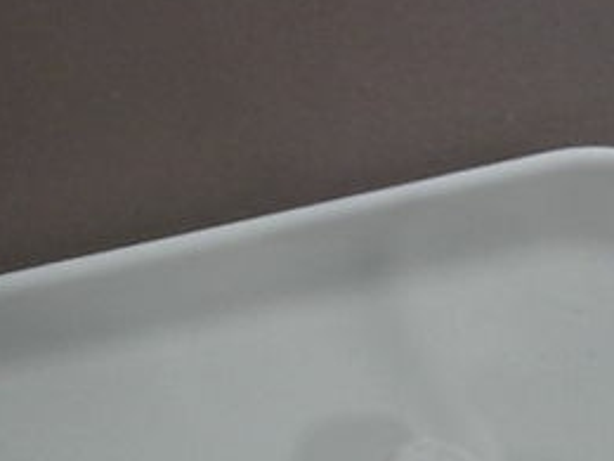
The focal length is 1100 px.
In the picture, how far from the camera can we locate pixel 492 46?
0.605 ft

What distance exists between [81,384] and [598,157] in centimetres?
8.9

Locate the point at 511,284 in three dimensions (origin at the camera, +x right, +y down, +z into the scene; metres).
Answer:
(0.033, 0.009, 0.175)

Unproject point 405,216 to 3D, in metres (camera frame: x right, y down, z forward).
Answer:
(0.015, -0.002, 0.171)

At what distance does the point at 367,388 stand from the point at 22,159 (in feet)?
0.226

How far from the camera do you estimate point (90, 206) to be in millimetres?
185

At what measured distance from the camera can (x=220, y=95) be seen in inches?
7.34

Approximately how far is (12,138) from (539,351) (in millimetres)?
94

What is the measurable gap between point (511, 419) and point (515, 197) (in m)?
0.035

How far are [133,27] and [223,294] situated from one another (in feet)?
0.160

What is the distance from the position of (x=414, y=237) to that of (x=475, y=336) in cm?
1.9

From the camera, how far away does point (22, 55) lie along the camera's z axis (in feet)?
0.624

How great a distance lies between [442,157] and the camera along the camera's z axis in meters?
0.182

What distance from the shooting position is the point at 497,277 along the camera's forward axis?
0.576ft

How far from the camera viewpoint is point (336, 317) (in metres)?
0.177

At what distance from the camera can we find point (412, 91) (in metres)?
0.184

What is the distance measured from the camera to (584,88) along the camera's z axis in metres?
0.182

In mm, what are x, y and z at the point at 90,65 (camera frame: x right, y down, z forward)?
(-36, -28, 189)
